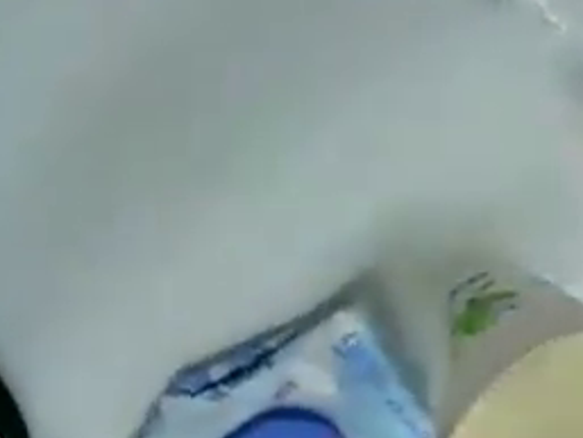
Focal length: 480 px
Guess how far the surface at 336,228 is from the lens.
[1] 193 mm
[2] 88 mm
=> [1]
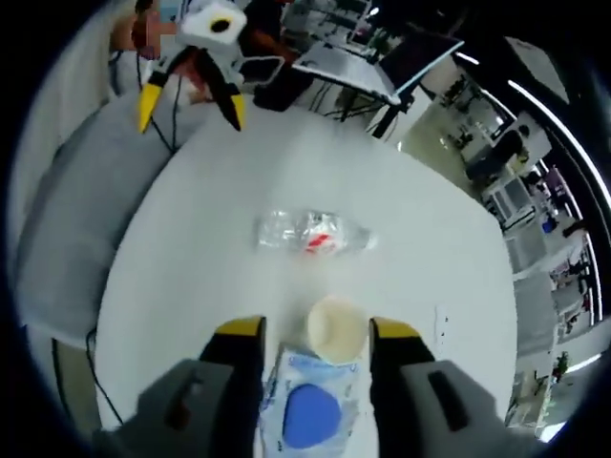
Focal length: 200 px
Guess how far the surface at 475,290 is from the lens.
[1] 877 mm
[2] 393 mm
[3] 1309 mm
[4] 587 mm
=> [2]
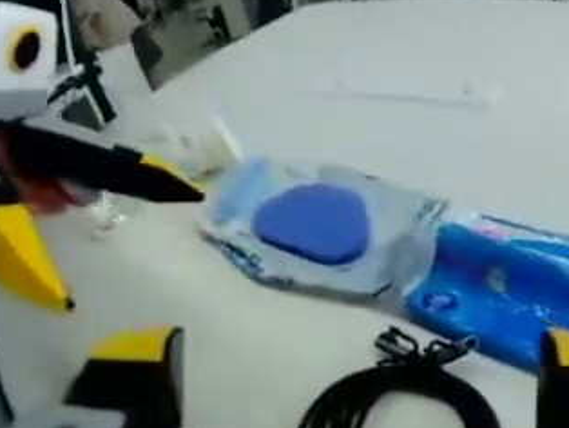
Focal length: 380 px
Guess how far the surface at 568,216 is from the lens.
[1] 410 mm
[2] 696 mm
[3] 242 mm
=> [3]
